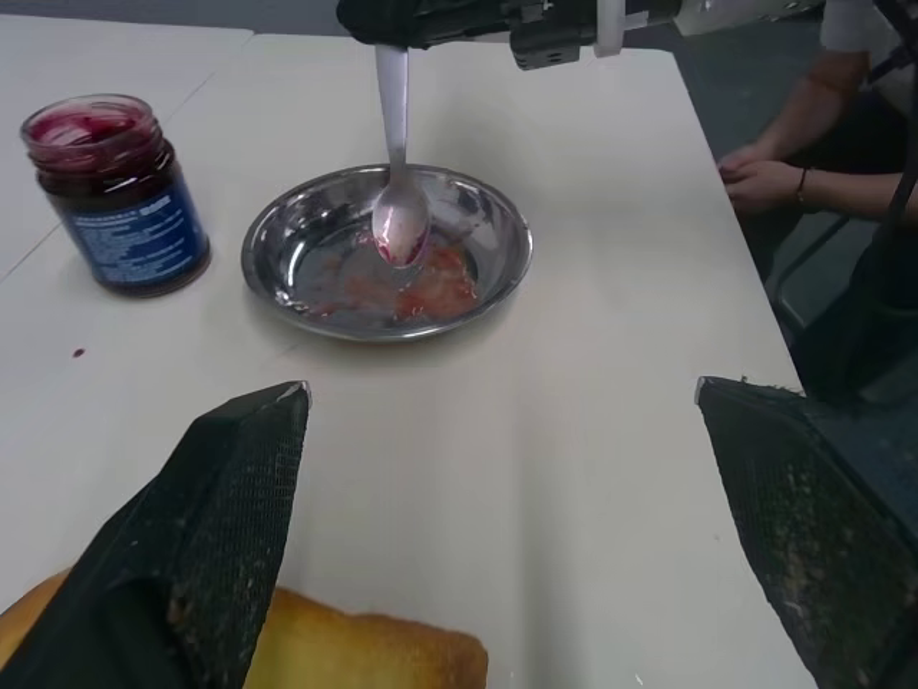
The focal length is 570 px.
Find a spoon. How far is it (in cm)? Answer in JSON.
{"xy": [399, 208], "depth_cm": 25.3}
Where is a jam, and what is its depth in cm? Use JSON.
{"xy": [101, 151], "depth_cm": 22.7}
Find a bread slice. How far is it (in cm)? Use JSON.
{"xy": [313, 646], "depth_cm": 15.3}
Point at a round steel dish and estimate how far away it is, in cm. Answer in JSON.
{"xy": [307, 244], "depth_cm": 29.7}
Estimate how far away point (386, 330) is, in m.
0.233
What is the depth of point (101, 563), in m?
0.058
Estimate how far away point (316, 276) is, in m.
0.288
